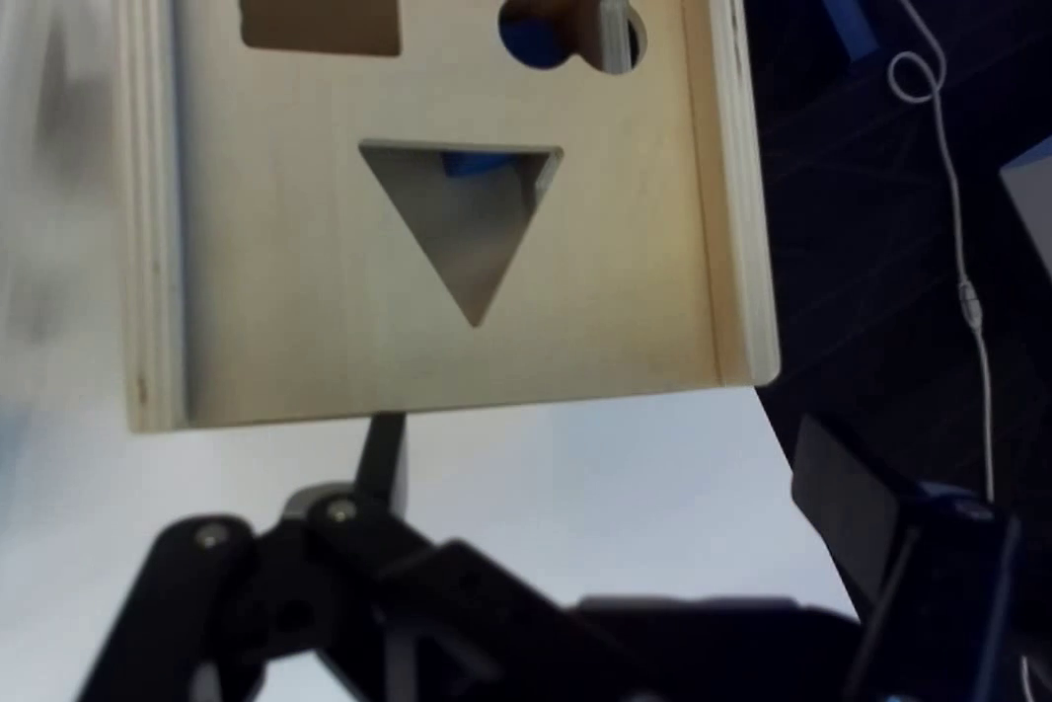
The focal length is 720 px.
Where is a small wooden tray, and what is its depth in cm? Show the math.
Pixel: (328, 299)
Edge pixels: (126, 216), (759, 168)
Apparent size = √((759 − 126)² + (216 − 168)²) = 635 px
Actual size ≈ 14.2 cm
Depth = focal length × actual size / apparent size = 720 × 14.2 / 635 = 16.1 cm
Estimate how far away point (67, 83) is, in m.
0.250
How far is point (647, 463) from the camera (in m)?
0.304
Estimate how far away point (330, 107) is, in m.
0.157
